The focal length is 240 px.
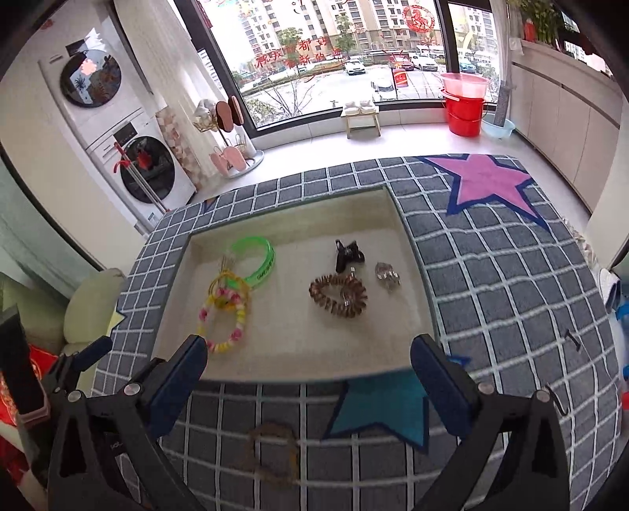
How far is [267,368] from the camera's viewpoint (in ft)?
0.703

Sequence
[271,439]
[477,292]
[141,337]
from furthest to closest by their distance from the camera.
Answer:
[141,337], [477,292], [271,439]

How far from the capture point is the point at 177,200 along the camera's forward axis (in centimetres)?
156.7

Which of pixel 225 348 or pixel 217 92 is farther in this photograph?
pixel 217 92

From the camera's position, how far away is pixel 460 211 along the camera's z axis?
0.844 ft

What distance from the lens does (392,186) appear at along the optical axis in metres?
0.317

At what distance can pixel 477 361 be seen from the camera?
0.525ft

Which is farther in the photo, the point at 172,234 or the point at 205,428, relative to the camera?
the point at 172,234

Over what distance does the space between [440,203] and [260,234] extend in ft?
0.803

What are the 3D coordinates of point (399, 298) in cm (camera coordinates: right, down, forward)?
(8.8, 2.9, 21.9)

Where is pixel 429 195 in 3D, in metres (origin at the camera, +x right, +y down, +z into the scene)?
(0.164, -0.098, 0.287)

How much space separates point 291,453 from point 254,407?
0.058 m

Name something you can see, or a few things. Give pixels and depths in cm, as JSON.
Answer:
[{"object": "tray", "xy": [413, 252], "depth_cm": 21.1}]

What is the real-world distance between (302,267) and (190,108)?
188.7 cm

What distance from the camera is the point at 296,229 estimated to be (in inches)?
12.14

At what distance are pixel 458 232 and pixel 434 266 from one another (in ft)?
0.197

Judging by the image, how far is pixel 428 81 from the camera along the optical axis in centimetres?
127.7

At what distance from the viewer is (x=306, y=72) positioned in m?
1.409
